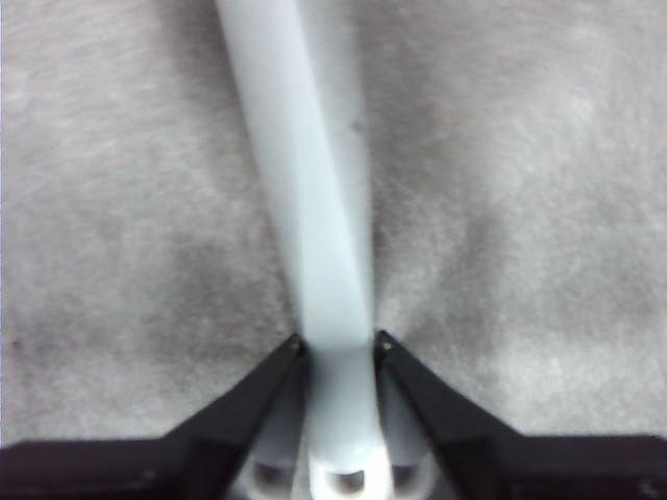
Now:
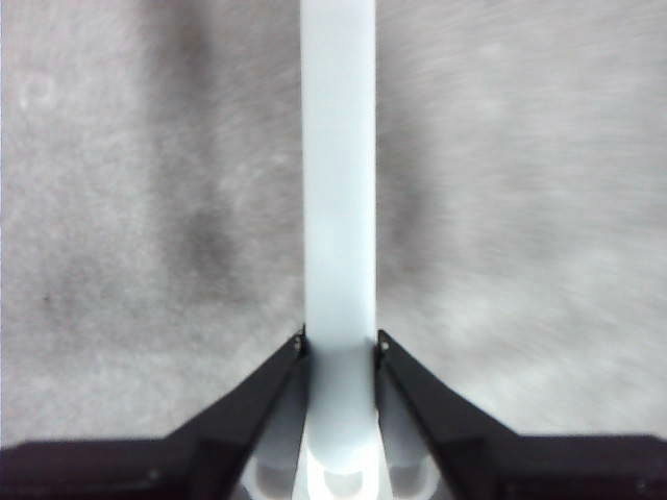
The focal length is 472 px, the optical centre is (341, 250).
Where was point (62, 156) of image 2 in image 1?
[35, 169]
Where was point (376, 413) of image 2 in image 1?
moved
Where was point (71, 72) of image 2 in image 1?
[46, 64]
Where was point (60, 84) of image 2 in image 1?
[34, 80]
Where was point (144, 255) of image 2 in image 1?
[135, 291]
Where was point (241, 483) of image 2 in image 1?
on the gripper
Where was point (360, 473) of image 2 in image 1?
moved
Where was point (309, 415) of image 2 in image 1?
moved
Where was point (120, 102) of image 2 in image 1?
[106, 102]
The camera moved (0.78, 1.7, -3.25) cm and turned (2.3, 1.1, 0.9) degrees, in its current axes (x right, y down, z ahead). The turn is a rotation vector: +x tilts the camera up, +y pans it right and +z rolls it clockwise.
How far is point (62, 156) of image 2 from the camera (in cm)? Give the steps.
In image 1: (35, 169)
Lens distortion: small
Without the rotation = (35, 169) rotated by (-2.3, -1.1, -0.9) degrees = (23, 192)
Parallax in x = 23 - 62 = -39 px
Pixels from centre = 23 - 341 = -318 px
Depth = (focal length · move right - pixels from centre · move ahead) / parallax = (472 · 0.78 - (-318) · (-3.25)) / (-39) = (368.16 - 1033.5) / (-39) = -665.34 / (-39) = 17.1 cm
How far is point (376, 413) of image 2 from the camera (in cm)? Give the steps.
In image 1: it moved, so can't triangulate
Depth by eye ≈ 12.2 cm
